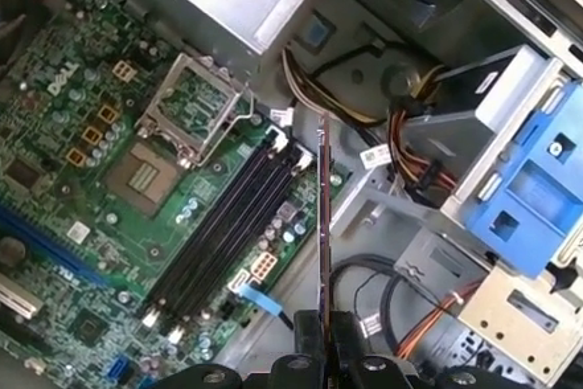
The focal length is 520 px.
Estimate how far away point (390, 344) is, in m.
0.369
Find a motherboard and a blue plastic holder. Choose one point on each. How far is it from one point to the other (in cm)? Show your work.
Motherboard: pixel (118, 215), depth ≈ 36.8 cm
Blue plastic holder: pixel (567, 150), depth ≈ 23.6 cm
Offset across the image ≈ 25.0 cm
Depth offset = 36.8 − 23.6 = 13.2 cm
Distance = √(offset across the image² + depth offset²) = √(25.0² + 13.2²) = 28.3 cm
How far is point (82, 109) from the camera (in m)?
0.360
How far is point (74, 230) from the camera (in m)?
0.366
